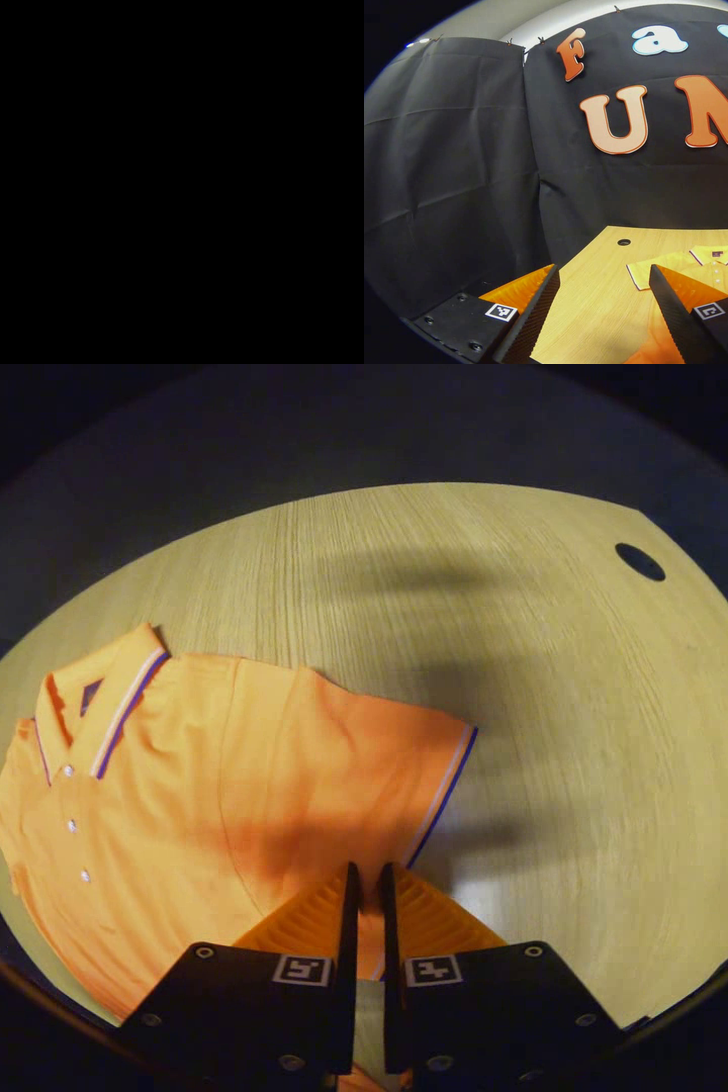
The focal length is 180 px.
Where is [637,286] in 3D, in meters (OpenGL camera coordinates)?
(0.226, -0.329, -0.358)

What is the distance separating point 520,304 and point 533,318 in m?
0.013

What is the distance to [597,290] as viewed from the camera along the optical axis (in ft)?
1.320

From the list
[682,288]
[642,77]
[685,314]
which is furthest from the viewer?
[642,77]

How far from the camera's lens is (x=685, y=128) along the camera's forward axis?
1.548ft

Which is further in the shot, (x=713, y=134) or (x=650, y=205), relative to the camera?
(x=650, y=205)

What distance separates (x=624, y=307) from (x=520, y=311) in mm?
402

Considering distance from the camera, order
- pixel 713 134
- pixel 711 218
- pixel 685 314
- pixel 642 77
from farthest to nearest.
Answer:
pixel 642 77 > pixel 711 218 > pixel 713 134 > pixel 685 314

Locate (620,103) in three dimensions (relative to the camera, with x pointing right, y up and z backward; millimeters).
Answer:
(287, 383, -638)

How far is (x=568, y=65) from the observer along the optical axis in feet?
2.564

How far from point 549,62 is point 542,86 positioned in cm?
20.0

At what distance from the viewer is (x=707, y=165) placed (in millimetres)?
438

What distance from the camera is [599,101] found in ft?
2.320

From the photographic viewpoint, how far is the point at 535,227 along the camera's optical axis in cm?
87.5

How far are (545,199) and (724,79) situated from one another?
101.1 centimetres

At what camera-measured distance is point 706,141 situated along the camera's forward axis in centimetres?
41.6

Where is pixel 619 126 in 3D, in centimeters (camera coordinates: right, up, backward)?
(29.0, 27.2, -66.6)

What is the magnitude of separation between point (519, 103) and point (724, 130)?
37.60 inches

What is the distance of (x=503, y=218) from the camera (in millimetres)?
763

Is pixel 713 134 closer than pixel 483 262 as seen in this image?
Yes

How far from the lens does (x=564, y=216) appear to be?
874 millimetres

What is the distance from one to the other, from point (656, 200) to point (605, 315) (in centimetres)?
54.8
